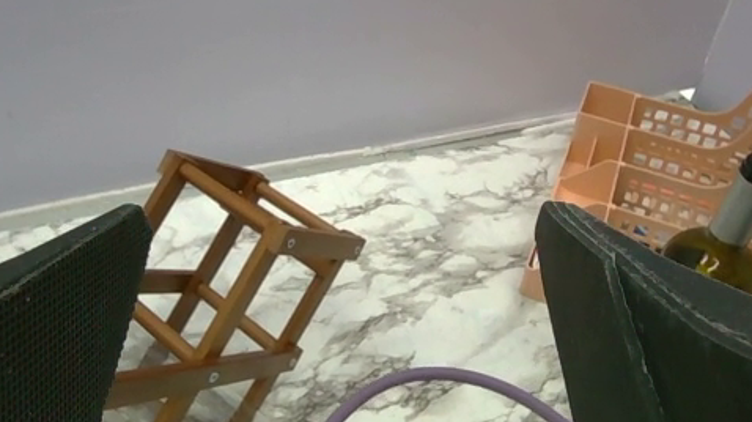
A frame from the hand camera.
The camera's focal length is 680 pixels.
Query: How far do the fingertips need to slide left or right to match up with the wine bottle at x=708, y=249?
Result: 25.8 cm right
Query: From the camera, how far is the wine bottle at x=708, y=249?
Result: 50.6 cm
